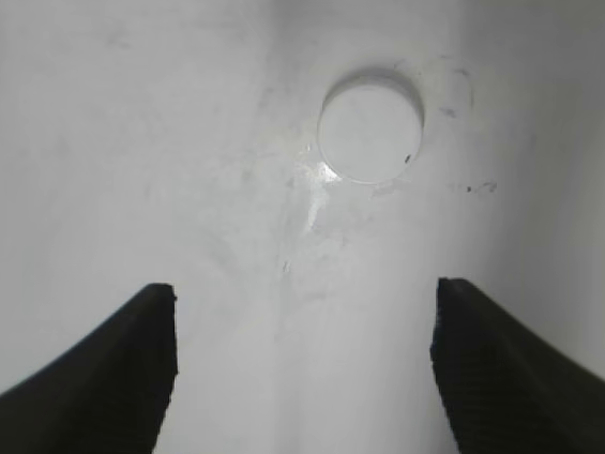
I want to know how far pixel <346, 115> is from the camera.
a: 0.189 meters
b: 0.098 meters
a
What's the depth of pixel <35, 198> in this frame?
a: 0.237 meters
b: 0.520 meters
a
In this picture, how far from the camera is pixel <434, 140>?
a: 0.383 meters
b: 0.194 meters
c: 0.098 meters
b
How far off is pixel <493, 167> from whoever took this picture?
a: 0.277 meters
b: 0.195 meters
b
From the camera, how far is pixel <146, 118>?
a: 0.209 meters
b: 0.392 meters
a
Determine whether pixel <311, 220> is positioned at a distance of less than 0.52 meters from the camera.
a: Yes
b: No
a
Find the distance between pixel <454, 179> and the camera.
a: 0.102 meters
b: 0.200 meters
b
